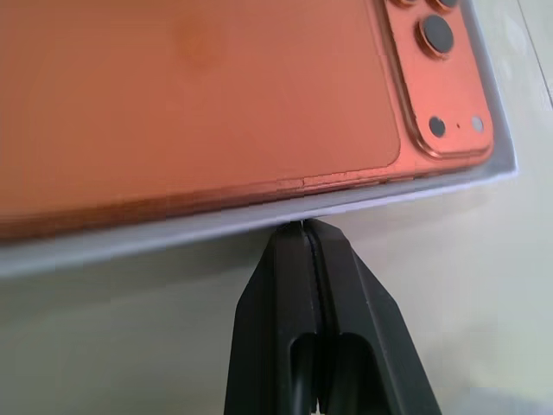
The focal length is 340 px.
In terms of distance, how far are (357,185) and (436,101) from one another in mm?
46

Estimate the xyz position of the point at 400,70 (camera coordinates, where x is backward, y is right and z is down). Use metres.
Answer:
(-0.109, 0.041, -0.044)

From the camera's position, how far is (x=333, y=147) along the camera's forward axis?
0.300ft

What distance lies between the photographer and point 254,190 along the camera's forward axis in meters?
0.080

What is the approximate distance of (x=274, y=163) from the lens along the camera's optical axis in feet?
0.271

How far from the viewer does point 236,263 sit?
9.0 centimetres

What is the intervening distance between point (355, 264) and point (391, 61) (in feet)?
0.240

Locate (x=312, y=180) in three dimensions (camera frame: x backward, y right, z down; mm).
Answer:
(-87, 10, -7)

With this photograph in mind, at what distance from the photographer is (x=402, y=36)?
0.111 meters

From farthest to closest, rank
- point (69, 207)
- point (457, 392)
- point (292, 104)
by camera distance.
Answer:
point (457, 392), point (292, 104), point (69, 207)

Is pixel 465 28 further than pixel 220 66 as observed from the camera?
Yes

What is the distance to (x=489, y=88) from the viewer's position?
14.0cm

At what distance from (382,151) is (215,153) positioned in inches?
1.97

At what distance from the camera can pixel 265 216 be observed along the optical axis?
8.2 cm

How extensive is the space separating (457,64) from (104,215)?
0.414ft

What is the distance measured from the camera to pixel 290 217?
0.280 ft

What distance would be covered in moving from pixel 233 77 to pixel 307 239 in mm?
43

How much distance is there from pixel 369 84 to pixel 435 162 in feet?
0.107

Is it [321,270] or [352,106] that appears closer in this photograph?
[321,270]

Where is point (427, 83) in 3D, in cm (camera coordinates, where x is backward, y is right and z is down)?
(-11.2, 5.1, -4.1)

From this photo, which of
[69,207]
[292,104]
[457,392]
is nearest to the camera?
[69,207]

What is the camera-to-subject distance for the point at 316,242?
78mm

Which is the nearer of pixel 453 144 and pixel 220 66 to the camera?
pixel 220 66
